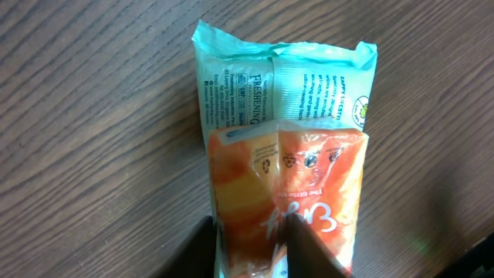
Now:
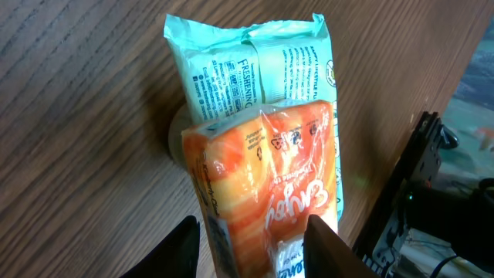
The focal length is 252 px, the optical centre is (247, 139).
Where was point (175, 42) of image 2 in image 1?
[200, 46]
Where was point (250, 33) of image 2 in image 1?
[275, 50]
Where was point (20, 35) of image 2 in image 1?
[116, 21]
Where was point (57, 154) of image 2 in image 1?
[116, 121]
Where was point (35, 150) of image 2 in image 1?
[102, 113]
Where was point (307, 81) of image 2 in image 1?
[328, 113]
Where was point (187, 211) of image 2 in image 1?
[207, 207]
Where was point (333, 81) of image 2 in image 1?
[360, 120]
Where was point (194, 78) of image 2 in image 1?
[206, 82]
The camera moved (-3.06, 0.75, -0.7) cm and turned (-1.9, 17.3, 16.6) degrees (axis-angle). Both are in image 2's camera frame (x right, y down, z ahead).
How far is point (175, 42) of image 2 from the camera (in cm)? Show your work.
In image 1: (200, 46)
Lens distortion: small
Without the rotation = (200, 46) rotated by (1.9, -17.3, -16.6) degrees = (82, 55)
Parallax in x = 82 - 175 = -93 px
Pixels from centre = 82 - 247 = -165 px
Depth = (focal length * move right - pixels from centre * move ahead) / parallax = (252 * (-3.06) - (-165) * (-0.7)) / (-93) = (-771.12 - 115.5) / (-93) = -886.62 / (-93) = 9.5 cm
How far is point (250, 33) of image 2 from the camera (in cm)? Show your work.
In image 1: (275, 50)
Lens distortion: small
Without the rotation = (275, 50) rotated by (1.9, -17.3, -16.6) degrees = (170, 45)
Parallax in x = 170 - 250 = -80 px
Pixels from centre = 170 - 247 = -77 px
Depth = (focal length * move right - pixels from centre * move ahead) / parallax = (252 * (-3.06) - (-77) * (-0.7)) / (-80) = (-771.12 - 53.9) / (-80) = -825.02 / (-80) = 10.3 cm
